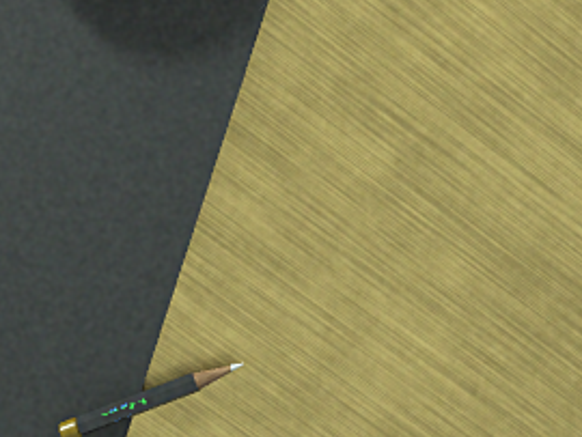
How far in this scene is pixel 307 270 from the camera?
40.6 centimetres

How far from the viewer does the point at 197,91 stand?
0.390 m

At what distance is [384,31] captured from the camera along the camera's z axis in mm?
399

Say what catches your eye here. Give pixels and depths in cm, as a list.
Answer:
- pencil [141,403]: 39.2 cm

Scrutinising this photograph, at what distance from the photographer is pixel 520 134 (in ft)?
1.352

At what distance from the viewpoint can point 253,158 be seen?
39.8 cm

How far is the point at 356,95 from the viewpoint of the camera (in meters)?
0.401
